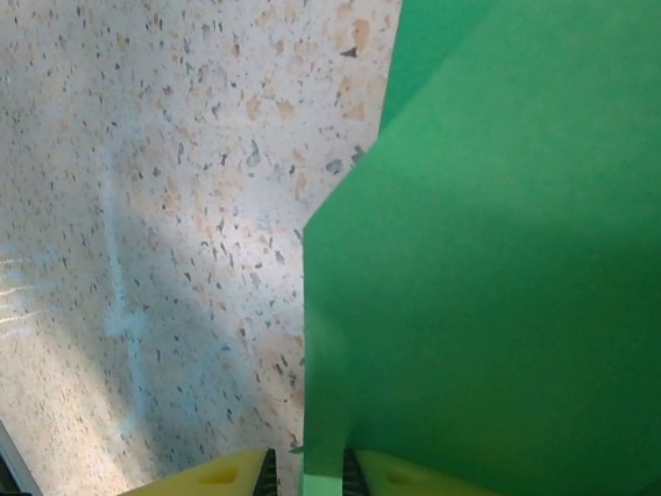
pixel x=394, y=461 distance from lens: 81 millimeters
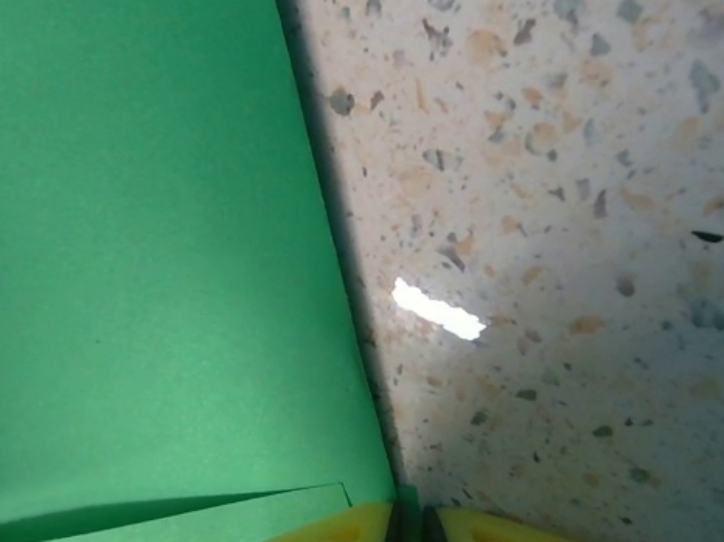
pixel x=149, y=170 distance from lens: 91 millimeters
